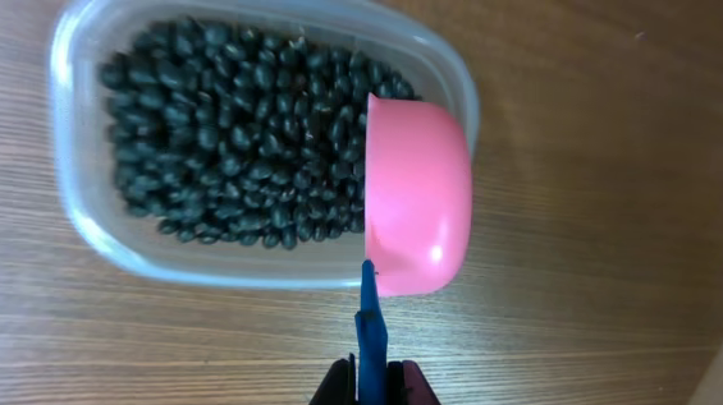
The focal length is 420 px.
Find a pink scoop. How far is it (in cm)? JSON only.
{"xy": [420, 171], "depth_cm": 15.2}
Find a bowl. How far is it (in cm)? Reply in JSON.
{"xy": [362, 26], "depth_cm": 15.7}
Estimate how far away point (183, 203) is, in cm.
17.0
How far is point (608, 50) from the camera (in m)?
0.269
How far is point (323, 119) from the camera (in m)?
0.187
